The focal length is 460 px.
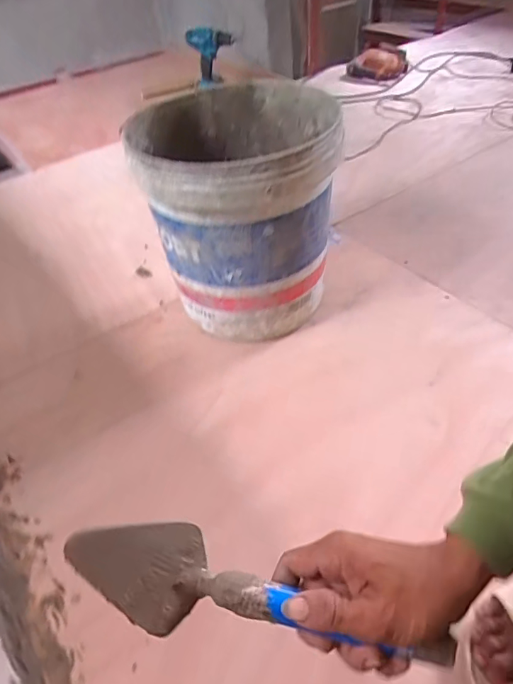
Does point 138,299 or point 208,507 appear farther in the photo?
point 138,299

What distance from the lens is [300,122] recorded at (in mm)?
726

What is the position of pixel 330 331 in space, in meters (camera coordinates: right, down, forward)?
(0.123, -0.017, 0.761)

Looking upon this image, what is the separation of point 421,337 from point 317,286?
194mm

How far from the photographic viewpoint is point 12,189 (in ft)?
4.285

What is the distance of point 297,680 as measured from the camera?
0.441m

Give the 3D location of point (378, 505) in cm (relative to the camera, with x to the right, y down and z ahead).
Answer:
(14.9, 20.1, 56.2)

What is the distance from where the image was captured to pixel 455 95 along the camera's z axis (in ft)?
4.453

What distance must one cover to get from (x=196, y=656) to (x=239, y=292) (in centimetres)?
45.6

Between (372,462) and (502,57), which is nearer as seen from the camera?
(372,462)

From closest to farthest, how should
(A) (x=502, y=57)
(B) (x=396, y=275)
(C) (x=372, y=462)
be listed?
(C) (x=372, y=462)
(B) (x=396, y=275)
(A) (x=502, y=57)

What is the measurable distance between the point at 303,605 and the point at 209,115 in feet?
2.393

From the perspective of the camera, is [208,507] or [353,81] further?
[353,81]

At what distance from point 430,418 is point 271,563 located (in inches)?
11.87

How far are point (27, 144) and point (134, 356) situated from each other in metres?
1.171

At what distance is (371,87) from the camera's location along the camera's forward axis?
1565 millimetres

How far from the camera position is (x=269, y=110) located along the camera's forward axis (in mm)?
779

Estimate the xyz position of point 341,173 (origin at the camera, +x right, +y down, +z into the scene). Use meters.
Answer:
(0.215, -0.428, 1.160)

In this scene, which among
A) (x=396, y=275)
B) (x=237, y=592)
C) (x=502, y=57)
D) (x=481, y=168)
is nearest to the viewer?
(x=237, y=592)

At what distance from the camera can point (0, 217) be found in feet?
4.086

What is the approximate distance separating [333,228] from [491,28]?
1229 mm

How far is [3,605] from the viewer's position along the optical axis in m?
0.511

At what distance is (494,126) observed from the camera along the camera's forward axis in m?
1.211
